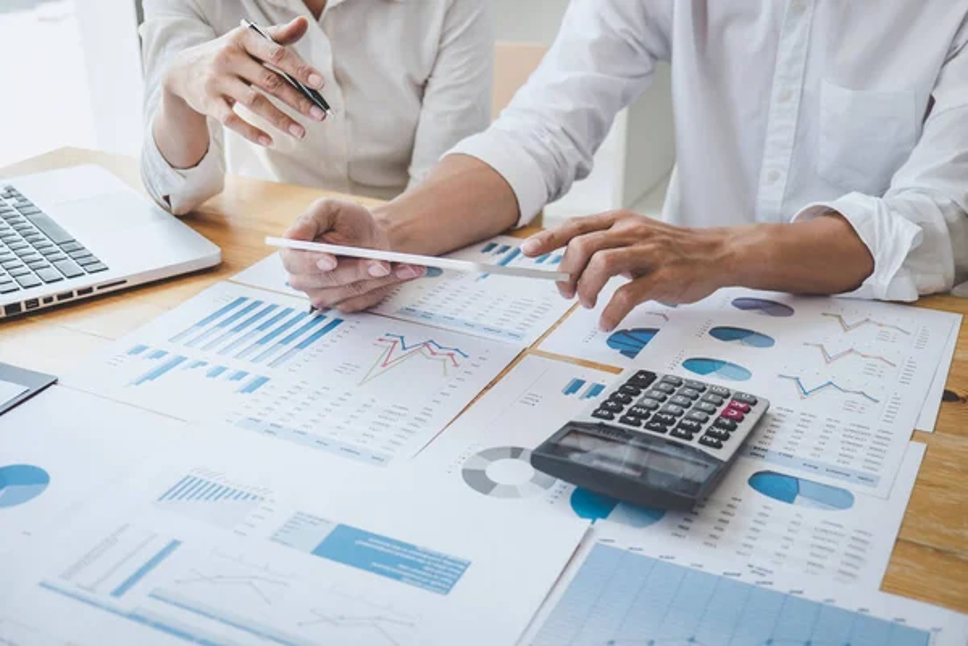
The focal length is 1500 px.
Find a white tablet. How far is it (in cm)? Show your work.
Pixel: (415, 260)
Edge pixels: (267, 241), (567, 276)
Span in the image = √((567 − 267)² + (276 − 241)²) = 302 px
Actual span ≈ 22.0 cm
Distance = focal length × actual span ÷ span in the image = 1500 × 22.0 ÷ 302 = 109.3 cm
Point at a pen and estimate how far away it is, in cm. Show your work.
Pixel: (289, 78)
Edge pixels: (244, 18), (329, 115)
Span in the image = √((329 − 244)² + (115 − 18)²) = 129 px
Actual span ≈ 10.6 cm
Distance = focal length × actual span ÷ span in the image = 1500 × 10.6 ÷ 129 = 123.3 cm
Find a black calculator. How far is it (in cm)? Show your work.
Pixel: (652, 440)
Edge pixels: (531, 462), (762, 417)
Span in the image = √((762 − 531)² + (462 − 417)²) = 235 px
Actual span ≈ 15.7 cm
Distance = focal length × actual span ÷ span in the image = 1500 × 15.7 ÷ 235 = 100.2 cm
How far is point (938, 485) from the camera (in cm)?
99.2
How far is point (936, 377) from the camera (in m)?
1.124
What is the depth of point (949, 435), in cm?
104.7
